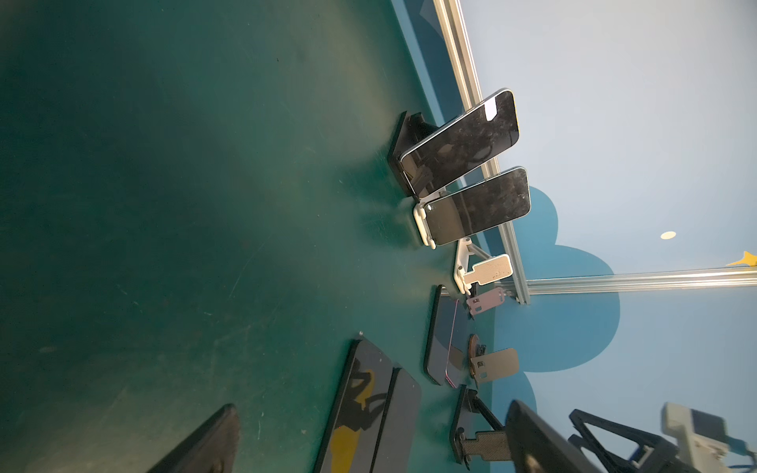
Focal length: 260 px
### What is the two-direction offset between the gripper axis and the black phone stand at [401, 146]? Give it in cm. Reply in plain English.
To center the black phone stand at [401, 146] on the tool axis, the gripper moves 4.2 centimeters right and 5.1 centimeters up.

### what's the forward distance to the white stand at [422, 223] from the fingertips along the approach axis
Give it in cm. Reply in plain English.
Ignoring sideways offset, the white stand at [422, 223] is ahead of the fingertips along the approach axis by 31.2 centimeters.

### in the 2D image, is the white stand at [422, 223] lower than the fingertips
No.

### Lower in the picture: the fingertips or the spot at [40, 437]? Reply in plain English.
The spot at [40, 437] is lower in the picture.

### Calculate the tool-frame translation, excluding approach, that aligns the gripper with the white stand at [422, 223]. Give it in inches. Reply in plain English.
The sideways and vertical offset from the gripper's axis to the white stand at [422, 223] is 3.0 inches right and 1.9 inches down.

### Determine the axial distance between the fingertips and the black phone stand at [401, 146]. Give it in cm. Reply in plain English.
The axial distance from the jaws to the black phone stand at [401, 146] is 31.7 centimeters.

